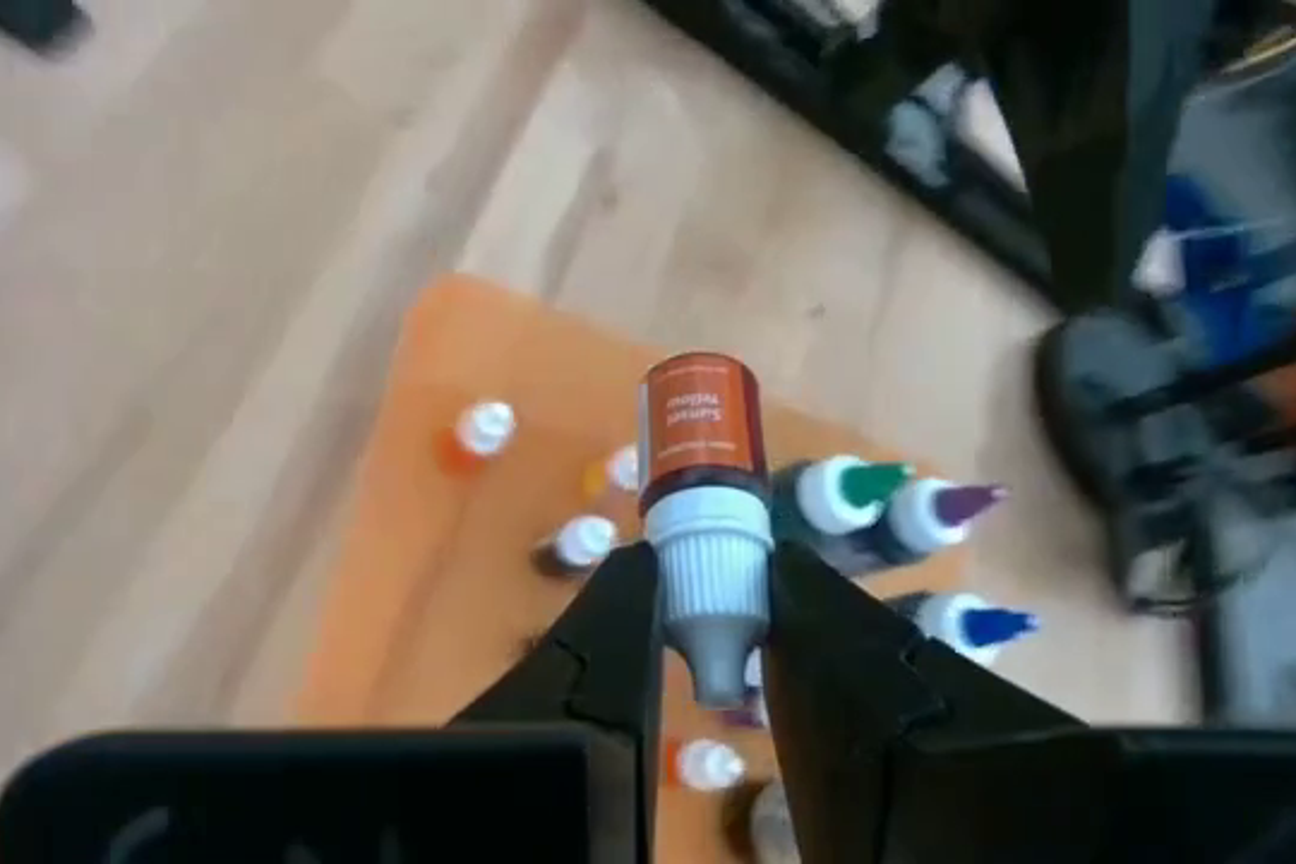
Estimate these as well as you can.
- Tearing strips off a print of this image starting at its top, which of the bottle seen at (702, 406) or the cap seen at (589, 536) is torn away first? Format: JSON
- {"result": "the bottle"}
- To hide the part of the orange translucent bin seen at (440, 601), which half of the photo should you cover, the left or right? Format: JSON
- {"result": "left"}
- Cutting a taut straight cable from the camera to each object, which object, the bottle seen at (702, 406) or the cap seen at (589, 536), gets the shorter cable? Format: JSON
- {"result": "the bottle"}
- If the cap seen at (589, 536) were perfectly sharp in this shot, would any blur on the bottle seen at (702, 406) come from it being behind the focus or in front of the focus? Format: JSON
- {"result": "in front of the focus"}
- If rows were numbered upward starting from the bottom edge, which of the cap seen at (589, 536) or the bottle seen at (702, 406) would be in a higher-numbered row? Format: JSON
- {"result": "the bottle"}
- If you stood in front of the camera looking at it, would the orange translucent bin seen at (440, 601) be on your left? Format: JSON
- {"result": "no"}
